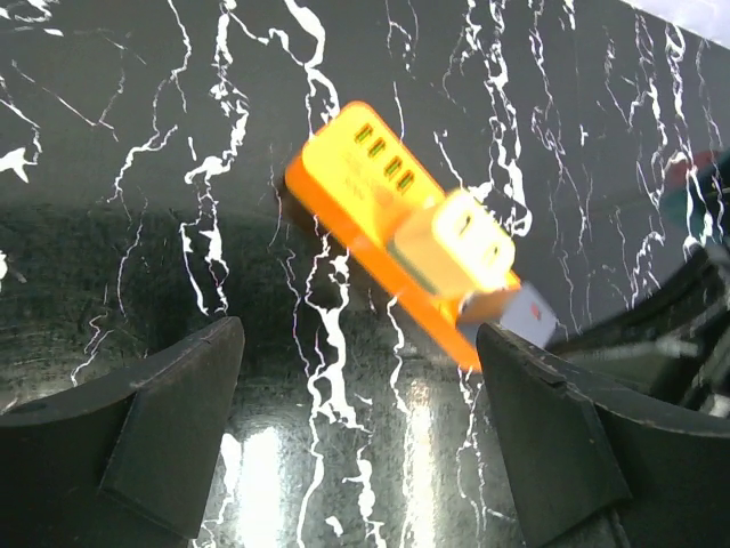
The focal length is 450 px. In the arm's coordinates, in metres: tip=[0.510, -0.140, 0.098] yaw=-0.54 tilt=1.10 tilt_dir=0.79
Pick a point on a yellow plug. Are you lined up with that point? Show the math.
Yellow plug: pixel (449, 244)
Going straight down, the gripper lands at: (292, 342)
Gap right in the picture ≈ 0.041 m
Gap up in the picture ≈ 0.037 m
Picture right, in the arm's axes = (cos(yaw), sin(yaw)) = (cos(-0.54), sin(-0.54)) = (0.858, -0.514)
Picture up, in the arm's axes = (-sin(yaw), cos(yaw)) = (0.514, 0.858)
Move = gap right × picture right + gap up × picture up = 0.041 × (0.858, -0.514) + 0.037 × (0.514, 0.858) = (0.054, 0.011) m
Target = tip + move = (0.510, -0.140) + (0.054, 0.011) = (0.564, -0.129) m
Distance to move = √(0.054² + 0.011²) = 0.055 m
Lined up (within 0.02 m)? 0.055 ≥ 0.02, so no
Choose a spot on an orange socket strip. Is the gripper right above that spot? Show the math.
Orange socket strip: pixel (356, 177)
Going straight down, the gripper lands at: (292, 342)
Gap right in the picture ≈ 0.017 m
Gap up in the picture ≈ 0.077 m
Picture right, in the arm's axes = (cos(yaw), sin(yaw)) = (cos(-0.54), sin(-0.54)) = (0.858, -0.514)
Picture up, in the arm's axes = (-sin(yaw), cos(yaw)) = (0.514, 0.858)
Move = gap right × picture right + gap up × picture up = 0.017 × (0.858, -0.514) + 0.077 × (0.514, 0.858) = (0.054, 0.057) m
Target = tip + move = (0.510, -0.140) + (0.054, 0.057) = (0.564, -0.083) m
Distance to move = √(0.054² + 0.057²) = 0.079 m
Lined up (within 0.02 m)? 0.079 ≥ 0.02, so no
